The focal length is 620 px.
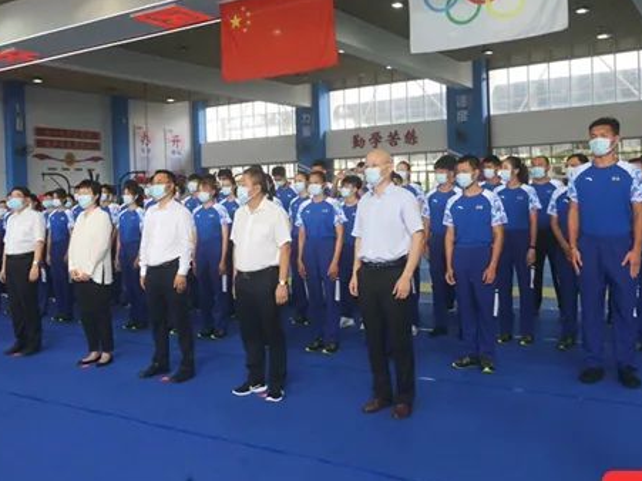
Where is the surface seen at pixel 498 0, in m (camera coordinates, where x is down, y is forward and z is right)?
(-2.35, 6.09, 1.73)

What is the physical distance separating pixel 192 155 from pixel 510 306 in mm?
20827

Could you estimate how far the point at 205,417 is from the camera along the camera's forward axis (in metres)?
3.79

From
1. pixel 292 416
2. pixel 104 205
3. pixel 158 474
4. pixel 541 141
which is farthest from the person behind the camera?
pixel 541 141

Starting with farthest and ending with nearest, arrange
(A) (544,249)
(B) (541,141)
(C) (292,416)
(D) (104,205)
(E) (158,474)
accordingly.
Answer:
(B) (541,141) → (D) (104,205) → (A) (544,249) → (C) (292,416) → (E) (158,474)

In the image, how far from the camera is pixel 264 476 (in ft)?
9.95

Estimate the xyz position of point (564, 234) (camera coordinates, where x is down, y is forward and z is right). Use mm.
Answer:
(-63, 5448, 2057)

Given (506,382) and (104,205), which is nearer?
(506,382)

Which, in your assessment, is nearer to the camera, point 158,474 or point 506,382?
point 158,474

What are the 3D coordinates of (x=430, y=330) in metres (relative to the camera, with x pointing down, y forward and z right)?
(0.85, 6.07, 1.03)

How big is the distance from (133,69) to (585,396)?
1321 centimetres

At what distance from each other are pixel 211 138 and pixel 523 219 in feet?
68.5

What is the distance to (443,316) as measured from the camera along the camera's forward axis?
5865 mm

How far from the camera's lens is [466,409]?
3906mm

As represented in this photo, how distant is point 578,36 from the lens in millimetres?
15623

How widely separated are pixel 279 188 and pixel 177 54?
8.90 metres

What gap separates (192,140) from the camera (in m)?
24.7

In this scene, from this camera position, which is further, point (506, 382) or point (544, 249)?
point (544, 249)

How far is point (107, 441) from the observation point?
3459 millimetres

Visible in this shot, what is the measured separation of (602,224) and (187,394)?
9.75 feet

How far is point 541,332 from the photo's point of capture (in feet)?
19.4

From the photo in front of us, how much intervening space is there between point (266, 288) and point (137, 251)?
9.92ft

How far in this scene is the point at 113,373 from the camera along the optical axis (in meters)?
4.75
